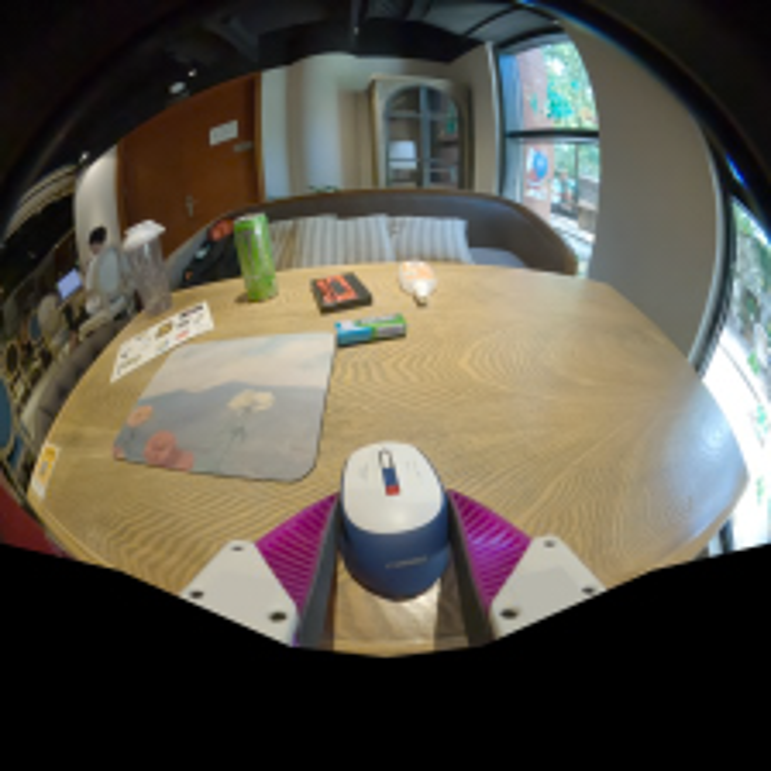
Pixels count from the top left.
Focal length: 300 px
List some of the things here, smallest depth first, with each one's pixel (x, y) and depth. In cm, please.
floral mouse pad: [252, 407], 28.0 cm
green and blue box: [373, 328], 35.4 cm
green can: [252, 246], 41.6 cm
white sticker sheet: [194, 321], 45.1 cm
black and red box: [342, 290], 45.3 cm
striped pillow: [414, 239], 117.9 cm
striped pillow: [366, 239], 118.5 cm
striped pillow: [283, 235], 128.8 cm
gray sofa: [500, 232], 129.1 cm

